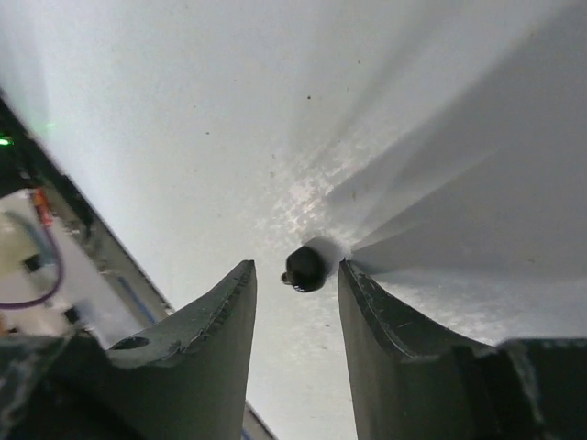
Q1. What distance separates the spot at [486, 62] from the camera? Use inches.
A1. 3.2

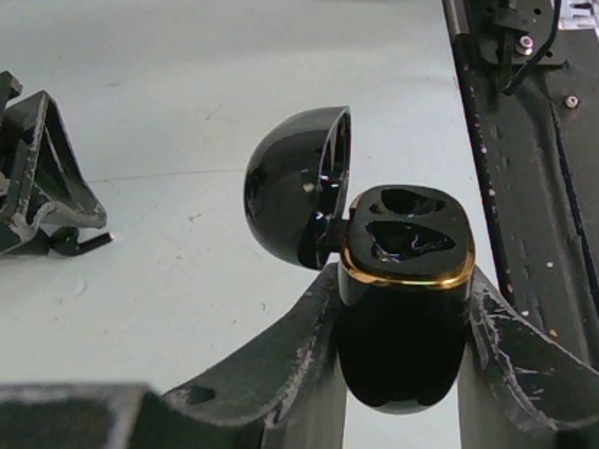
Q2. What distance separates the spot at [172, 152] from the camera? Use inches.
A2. 16.0

